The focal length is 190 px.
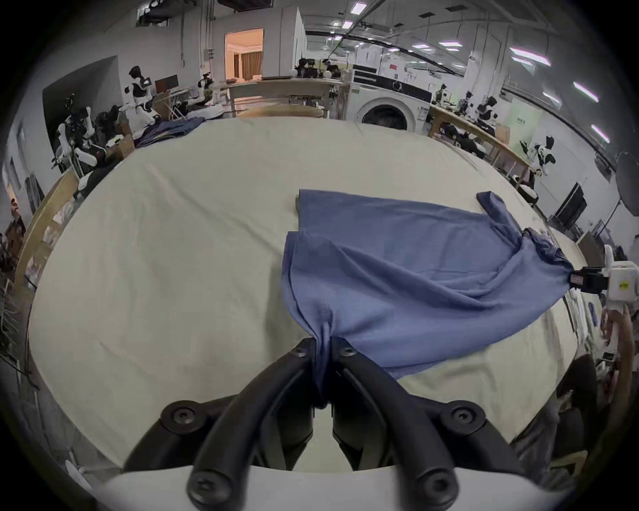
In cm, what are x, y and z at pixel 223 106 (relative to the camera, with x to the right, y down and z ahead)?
(-181.3, -282.6, 253.3)

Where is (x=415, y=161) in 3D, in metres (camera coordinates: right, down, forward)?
(0.291, -0.286, 0.481)

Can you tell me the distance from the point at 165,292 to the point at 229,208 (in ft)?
0.516

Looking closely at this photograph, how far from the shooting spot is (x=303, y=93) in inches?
40.17

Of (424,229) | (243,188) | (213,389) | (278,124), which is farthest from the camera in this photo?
(278,124)

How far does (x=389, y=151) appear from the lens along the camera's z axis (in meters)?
0.494

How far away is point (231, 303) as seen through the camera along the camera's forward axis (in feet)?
0.605

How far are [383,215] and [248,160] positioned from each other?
31.6 centimetres

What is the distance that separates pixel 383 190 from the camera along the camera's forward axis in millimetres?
344

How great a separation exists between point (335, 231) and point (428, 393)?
0.729 feet

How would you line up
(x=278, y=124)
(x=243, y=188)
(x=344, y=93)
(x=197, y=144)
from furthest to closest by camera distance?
(x=344, y=93), (x=278, y=124), (x=197, y=144), (x=243, y=188)

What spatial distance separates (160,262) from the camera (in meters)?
0.199

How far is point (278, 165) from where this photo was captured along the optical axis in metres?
0.364

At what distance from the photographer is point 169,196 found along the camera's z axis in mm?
279

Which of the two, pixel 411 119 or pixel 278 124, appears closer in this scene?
pixel 278 124

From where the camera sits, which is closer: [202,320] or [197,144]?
[202,320]

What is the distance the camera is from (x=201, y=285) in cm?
19.1

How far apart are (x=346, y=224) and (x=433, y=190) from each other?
29.1 cm

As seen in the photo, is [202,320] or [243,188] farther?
[243,188]

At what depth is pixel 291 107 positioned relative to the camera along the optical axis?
1.407m

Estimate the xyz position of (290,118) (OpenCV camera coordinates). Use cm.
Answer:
(-12.6, -59.3, 67.1)

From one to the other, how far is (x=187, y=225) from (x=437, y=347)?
35.7 cm

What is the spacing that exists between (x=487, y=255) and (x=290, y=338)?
0.332 m
